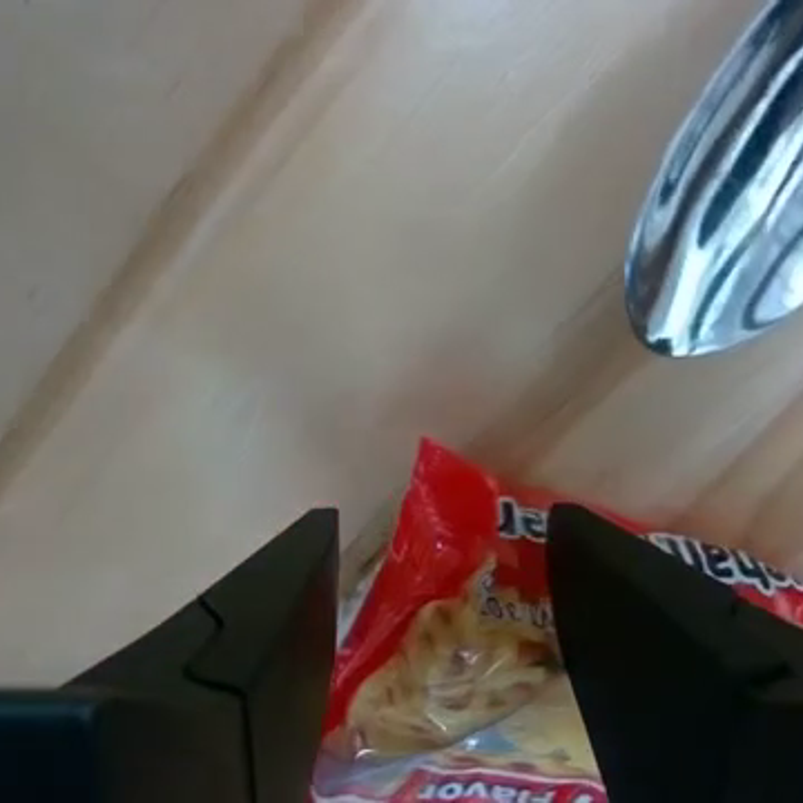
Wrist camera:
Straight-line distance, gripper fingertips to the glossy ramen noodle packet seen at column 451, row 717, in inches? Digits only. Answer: 1.0
